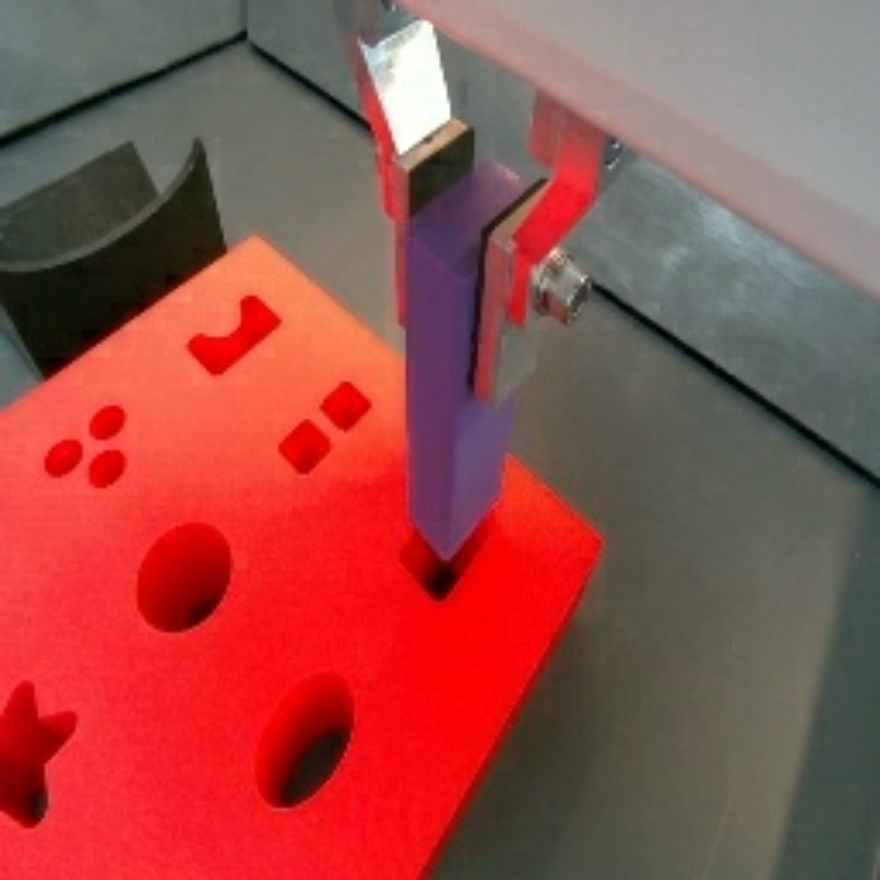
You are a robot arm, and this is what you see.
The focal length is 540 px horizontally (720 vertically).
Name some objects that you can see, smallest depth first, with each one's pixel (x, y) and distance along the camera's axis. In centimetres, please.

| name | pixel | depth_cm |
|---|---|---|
| red shape sorter block | [228, 644] | 19.2 |
| black curved part | [97, 245] | 28.1 |

